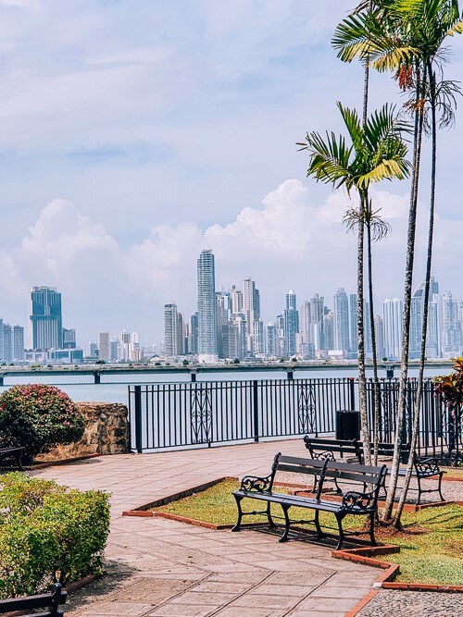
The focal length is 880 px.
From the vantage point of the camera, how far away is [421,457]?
13.9m

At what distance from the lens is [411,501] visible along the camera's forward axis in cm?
1066

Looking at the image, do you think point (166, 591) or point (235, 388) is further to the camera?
point (235, 388)

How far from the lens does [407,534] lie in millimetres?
8883

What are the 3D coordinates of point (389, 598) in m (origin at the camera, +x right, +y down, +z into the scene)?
(1.13, 2.07, 6.27)

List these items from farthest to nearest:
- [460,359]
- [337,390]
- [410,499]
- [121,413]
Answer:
1. [337,390]
2. [121,413]
3. [460,359]
4. [410,499]

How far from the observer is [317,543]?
846 centimetres

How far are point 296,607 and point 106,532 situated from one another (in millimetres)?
1923

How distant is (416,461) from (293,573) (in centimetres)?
417

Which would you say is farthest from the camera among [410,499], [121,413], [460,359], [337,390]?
[337,390]

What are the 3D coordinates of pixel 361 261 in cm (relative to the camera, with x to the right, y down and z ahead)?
(140, -51, 944)

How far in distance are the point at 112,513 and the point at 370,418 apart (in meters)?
8.41

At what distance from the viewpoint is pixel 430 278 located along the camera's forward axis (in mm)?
9414

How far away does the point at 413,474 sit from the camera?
12086 mm

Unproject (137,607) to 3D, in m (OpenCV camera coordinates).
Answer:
(-0.66, 2.11, 6.20)

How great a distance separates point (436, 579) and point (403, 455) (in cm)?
668

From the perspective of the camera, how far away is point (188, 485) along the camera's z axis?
12148 mm

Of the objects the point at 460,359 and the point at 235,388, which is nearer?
the point at 460,359

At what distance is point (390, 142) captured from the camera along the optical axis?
9172mm

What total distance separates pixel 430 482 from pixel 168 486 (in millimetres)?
3686

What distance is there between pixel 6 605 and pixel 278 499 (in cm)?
478

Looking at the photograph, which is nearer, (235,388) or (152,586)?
(152,586)

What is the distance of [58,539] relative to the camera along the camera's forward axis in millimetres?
6504
